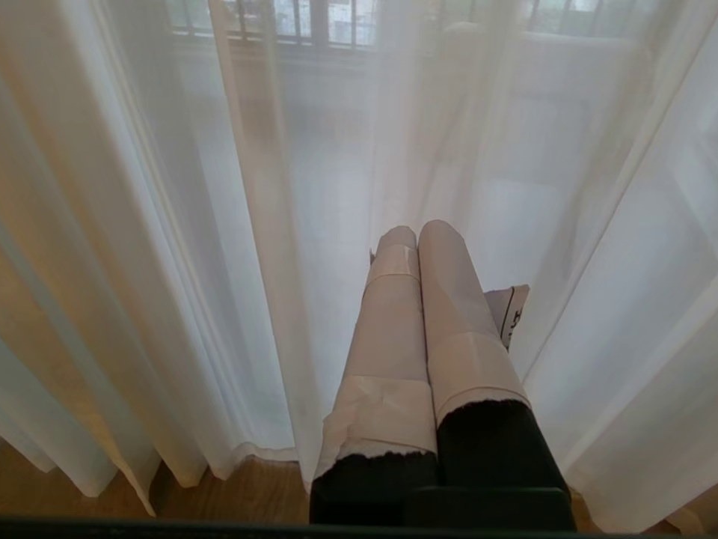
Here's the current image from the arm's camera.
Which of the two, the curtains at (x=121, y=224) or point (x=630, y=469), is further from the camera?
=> Point (x=630, y=469)
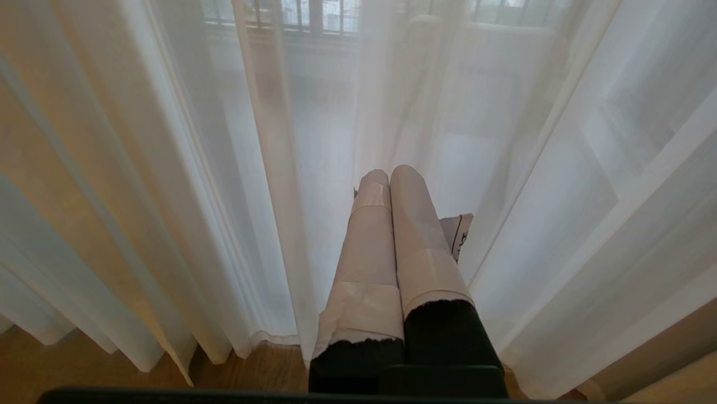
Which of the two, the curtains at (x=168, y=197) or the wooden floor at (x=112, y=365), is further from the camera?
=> The wooden floor
